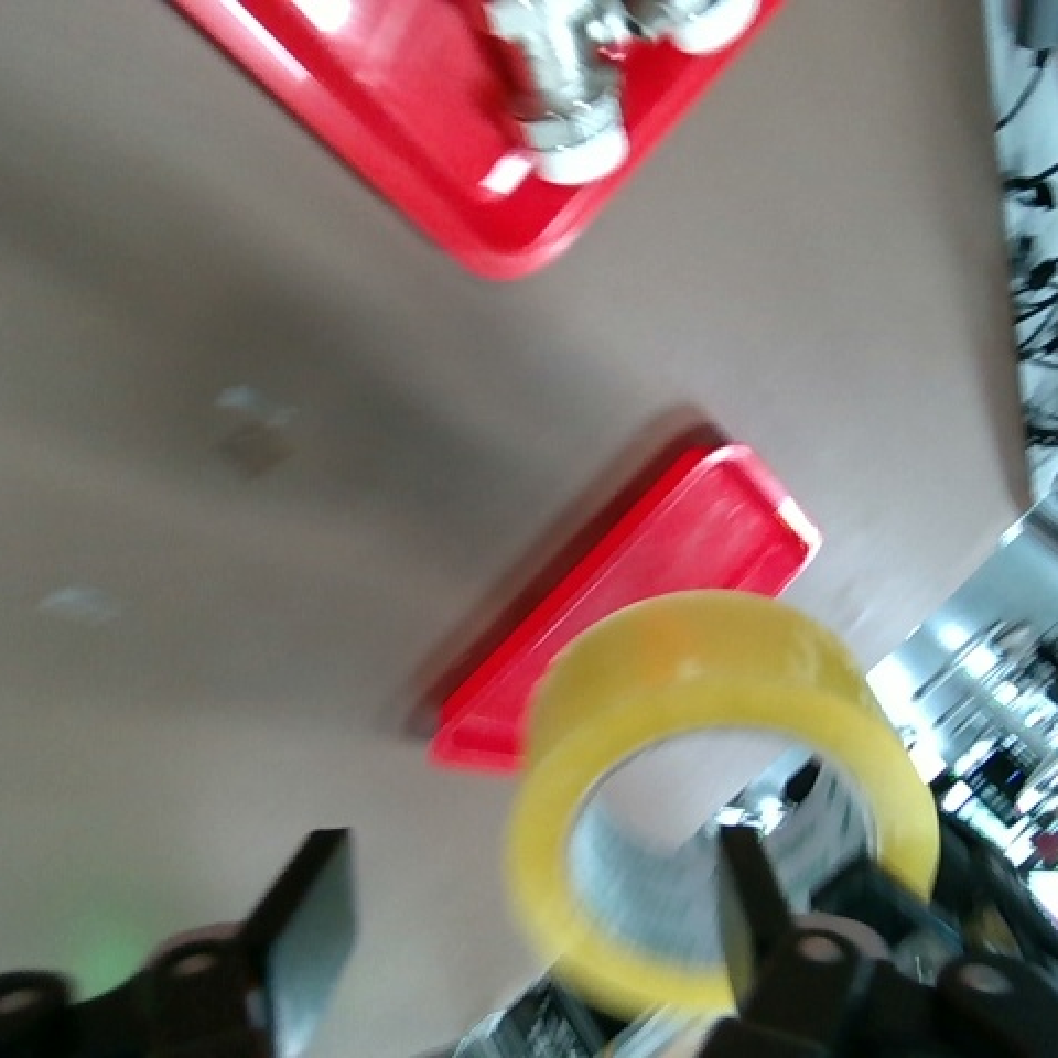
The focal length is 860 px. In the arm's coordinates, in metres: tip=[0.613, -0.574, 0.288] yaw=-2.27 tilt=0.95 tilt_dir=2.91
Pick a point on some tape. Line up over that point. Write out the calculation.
Tape: at (695, 662)
Where the gripper would land: (140, 204)
Offset right in the picture ≈ 0.065 m
Offset up in the picture ≈ -0.031 m
Picture right, in the arm's axes = (cos(yaw), sin(yaw)) = (cos(-2.27), sin(-2.27)) = (-0.644, -0.765)
Picture up, in the arm's axes = (-sin(yaw), cos(yaw)) = (0.765, -0.644)
Move = offset right × picture right + offset up × picture up = 0.065 × (-0.644, -0.765) + (-0.031) × (0.765, -0.644) = (-0.066, -0.030) m
Goal = tip + move = (0.613, -0.574) + (-0.066, -0.030) = (0.547, -0.604) m
Length of the move = √((-0.066)² + (-0.030)²) = 0.072 m
Lined up before the move (within 0.02 m)? 0.072 ≥ 0.02, so no
